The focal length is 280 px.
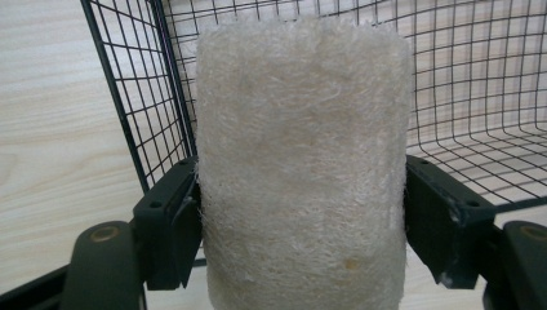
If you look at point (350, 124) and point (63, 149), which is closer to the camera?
point (350, 124)

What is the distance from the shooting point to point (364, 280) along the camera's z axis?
7.2cm

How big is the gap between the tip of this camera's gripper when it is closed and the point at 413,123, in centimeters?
13.4

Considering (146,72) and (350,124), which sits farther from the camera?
(146,72)

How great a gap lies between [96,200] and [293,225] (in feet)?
0.614

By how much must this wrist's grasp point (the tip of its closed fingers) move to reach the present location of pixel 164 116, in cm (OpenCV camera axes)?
(-8.3, -3.3, 7.4)

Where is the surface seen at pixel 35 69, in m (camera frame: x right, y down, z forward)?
(-0.148, -0.053, 0.173)

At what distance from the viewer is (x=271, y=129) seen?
65 mm

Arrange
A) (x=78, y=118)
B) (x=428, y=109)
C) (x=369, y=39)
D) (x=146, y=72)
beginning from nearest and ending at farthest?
(x=369, y=39), (x=146, y=72), (x=78, y=118), (x=428, y=109)

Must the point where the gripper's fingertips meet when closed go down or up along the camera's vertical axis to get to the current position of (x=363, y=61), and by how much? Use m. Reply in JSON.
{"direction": "up", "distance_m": 0.028}

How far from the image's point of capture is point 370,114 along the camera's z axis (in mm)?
65

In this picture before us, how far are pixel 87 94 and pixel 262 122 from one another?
168mm

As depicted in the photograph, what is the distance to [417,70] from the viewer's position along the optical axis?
0.639 feet

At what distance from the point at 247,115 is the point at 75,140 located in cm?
17.6

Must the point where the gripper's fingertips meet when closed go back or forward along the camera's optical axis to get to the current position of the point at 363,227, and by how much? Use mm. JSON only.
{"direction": "back", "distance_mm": 44}

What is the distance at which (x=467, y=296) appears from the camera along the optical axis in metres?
0.258

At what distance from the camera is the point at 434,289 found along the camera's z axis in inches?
9.93

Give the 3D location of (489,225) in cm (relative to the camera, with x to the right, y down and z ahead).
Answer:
(5.1, 1.6, 6.5)

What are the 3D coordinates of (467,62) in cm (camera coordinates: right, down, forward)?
(13.7, -6.5, 19.6)

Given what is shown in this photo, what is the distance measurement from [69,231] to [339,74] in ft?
0.759

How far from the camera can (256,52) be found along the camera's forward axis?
0.061 meters

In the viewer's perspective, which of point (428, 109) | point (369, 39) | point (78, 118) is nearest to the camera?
point (369, 39)

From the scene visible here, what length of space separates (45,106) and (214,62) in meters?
0.176

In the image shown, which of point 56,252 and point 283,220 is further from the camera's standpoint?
point 56,252

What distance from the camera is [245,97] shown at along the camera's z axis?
64mm

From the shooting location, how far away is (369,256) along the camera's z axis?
72 millimetres

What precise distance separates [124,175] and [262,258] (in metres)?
0.162
